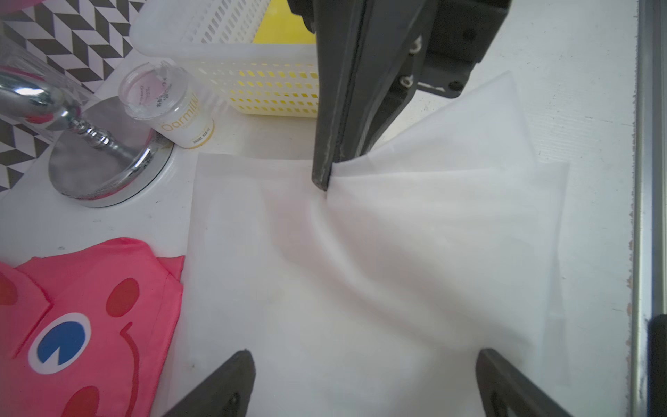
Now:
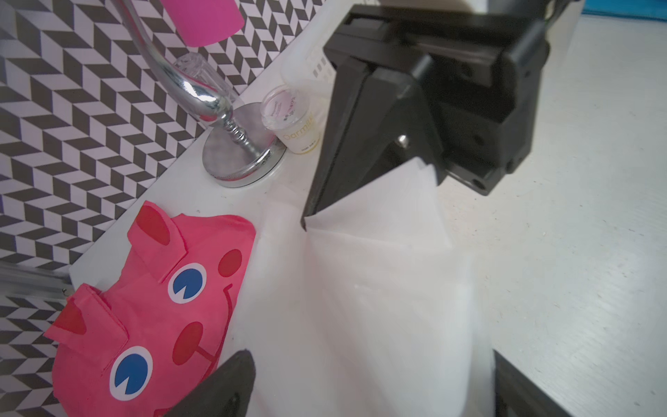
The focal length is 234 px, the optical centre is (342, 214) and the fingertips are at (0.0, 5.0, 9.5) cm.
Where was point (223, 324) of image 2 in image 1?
[129, 376]
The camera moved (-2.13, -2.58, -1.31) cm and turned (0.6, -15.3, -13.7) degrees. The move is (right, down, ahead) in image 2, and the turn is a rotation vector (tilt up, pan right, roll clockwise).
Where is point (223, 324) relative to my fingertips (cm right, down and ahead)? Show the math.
Same point in image 1: (129, 376)
Lens distortion: small, but non-square pixels can throw off triangulation
Estimated depth ≈ 27.8 cm
Right of the camera ≈ -14.3 cm
Down from the camera ≈ 12.3 cm
Offset = (right, down, depth) - fingertips = (-14.3, 12.3, 27.8) - (0.0, 5.0, 9.5) = (-14.3, 7.3, 18.3) cm
Would closing now pinch that exact spot? no
